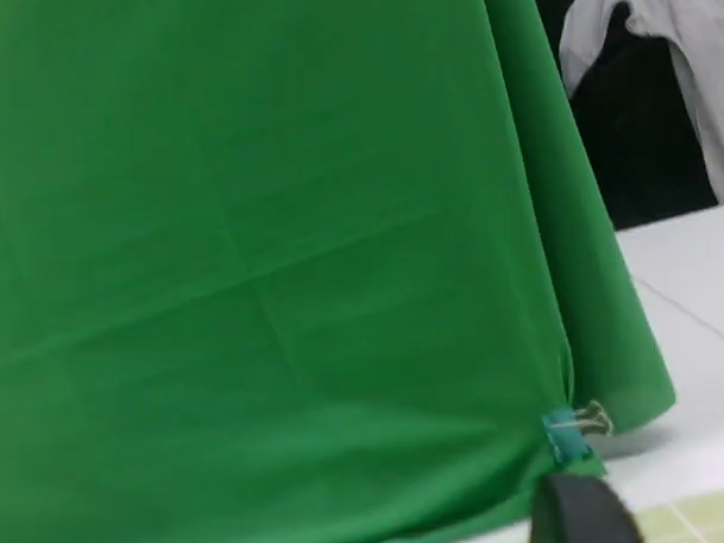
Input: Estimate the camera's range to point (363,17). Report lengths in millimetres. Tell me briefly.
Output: Point (363,17) lies at roughly 673 millimetres from the camera.
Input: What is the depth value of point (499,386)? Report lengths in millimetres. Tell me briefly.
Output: The z-distance from the camera to point (499,386) is 707 millimetres.
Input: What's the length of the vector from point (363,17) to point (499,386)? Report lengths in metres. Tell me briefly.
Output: distance from point (363,17) to point (499,386) is roughly 0.252 metres
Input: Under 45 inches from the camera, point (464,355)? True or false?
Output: true
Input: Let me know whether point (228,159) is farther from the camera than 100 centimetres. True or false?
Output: false
